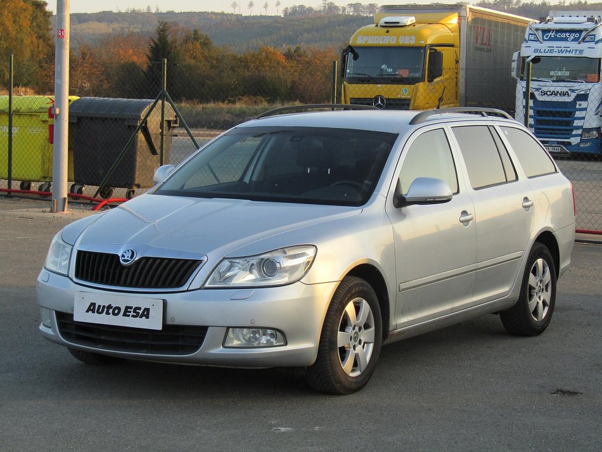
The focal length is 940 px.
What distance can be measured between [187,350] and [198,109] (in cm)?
3833

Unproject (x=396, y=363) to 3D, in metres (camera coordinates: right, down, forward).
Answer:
(0.60, 0.87, 5.95)

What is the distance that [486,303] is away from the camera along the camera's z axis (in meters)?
6.32

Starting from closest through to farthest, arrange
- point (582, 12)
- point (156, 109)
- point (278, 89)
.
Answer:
1. point (156, 109)
2. point (582, 12)
3. point (278, 89)

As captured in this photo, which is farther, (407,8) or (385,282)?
(407,8)

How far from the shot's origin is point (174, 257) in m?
4.75

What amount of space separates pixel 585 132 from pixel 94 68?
3242 centimetres

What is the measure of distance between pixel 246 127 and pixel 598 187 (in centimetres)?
1442

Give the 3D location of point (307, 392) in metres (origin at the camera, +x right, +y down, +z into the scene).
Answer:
(0.04, 0.91, 5.15)

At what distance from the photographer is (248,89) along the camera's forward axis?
4531 cm

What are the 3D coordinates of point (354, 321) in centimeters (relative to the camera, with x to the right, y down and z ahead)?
(29, 51, 511)

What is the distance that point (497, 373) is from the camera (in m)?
5.75

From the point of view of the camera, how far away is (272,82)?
43531 mm

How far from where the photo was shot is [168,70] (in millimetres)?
45219

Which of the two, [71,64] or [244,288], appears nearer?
[244,288]

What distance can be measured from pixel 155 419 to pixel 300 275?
100cm

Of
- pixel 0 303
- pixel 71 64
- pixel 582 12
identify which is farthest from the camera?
pixel 71 64

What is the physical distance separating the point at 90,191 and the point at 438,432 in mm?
12467

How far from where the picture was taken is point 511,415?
4832 mm

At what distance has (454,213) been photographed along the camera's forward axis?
5930 millimetres

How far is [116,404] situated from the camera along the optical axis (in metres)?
4.86

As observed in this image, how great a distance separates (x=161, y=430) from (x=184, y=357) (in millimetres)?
445

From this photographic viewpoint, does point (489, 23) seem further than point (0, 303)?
Yes
